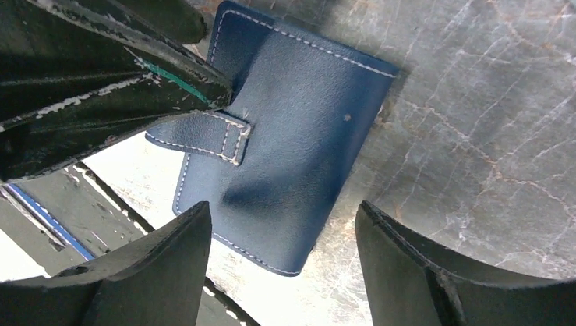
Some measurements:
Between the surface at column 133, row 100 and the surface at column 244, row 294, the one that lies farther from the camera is the surface at column 244, row 294.
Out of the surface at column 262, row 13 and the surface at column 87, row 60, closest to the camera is the surface at column 87, row 60.
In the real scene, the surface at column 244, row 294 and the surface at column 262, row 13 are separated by 0.155 m, point to point.
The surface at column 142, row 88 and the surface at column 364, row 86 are 0.078 m apart.
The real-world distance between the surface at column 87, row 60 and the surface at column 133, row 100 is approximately 0.021 m.
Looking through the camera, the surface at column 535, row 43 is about 0.115 m away.
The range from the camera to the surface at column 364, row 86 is 0.126 m.
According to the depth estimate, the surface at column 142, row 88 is 0.112 m from the camera.
